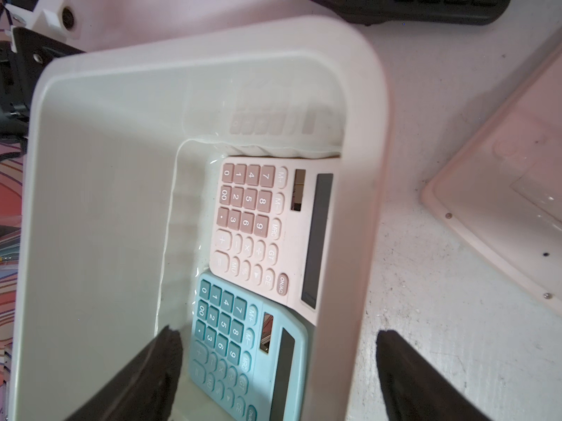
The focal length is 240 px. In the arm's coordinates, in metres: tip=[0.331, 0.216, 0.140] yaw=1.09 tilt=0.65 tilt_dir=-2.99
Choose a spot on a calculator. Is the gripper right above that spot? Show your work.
Calculator: pixel (274, 193)
Spot straight below the gripper: (343, 277)
Offset right in the image ≈ -0.053 m
Offset up in the image ≈ 0.069 m
Image right, in the arm's axes = (cos(yaw), sin(yaw)) = (cos(1.09), sin(1.09)) = (0.462, 0.887)
Image up, in the arm's axes = (-sin(yaw), cos(yaw)) = (-0.887, 0.462)
Move = offset right * image right + offset up * image up = -0.053 * (0.462, 0.887) + 0.069 * (-0.887, 0.462) = (-0.086, -0.015) m
Goal = tip + move = (0.331, 0.216) + (-0.086, -0.015) = (0.245, 0.201) m
Distance to move = sqrt((-0.086)^2 + (-0.015)^2) = 0.087 m
Lined up (within 0.02 m)? 0.087 >= 0.02, so no
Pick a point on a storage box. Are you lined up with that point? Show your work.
Storage box: pixel (134, 135)
Spot straight below the gripper: (343, 277)
Offset right in the image ≈ -0.149 m
Offset up in the image ≈ 0.111 m
Image right, in the arm's axes = (cos(yaw), sin(yaw)) = (cos(1.09), sin(1.09)) = (0.462, 0.887)
Image up, in the arm's axes = (-sin(yaw), cos(yaw)) = (-0.887, 0.462)
Move = offset right * image right + offset up * image up = -0.149 * (0.462, 0.887) + 0.111 * (-0.887, 0.462) = (-0.167, -0.081) m
Goal = tip + move = (0.331, 0.216) + (-0.167, -0.081) = (0.164, 0.135) m
Distance to move = sqrt((-0.167)^2 + (-0.081)^2) = 0.186 m
Lined up (within 0.02 m)? 0.186 >= 0.02, so no
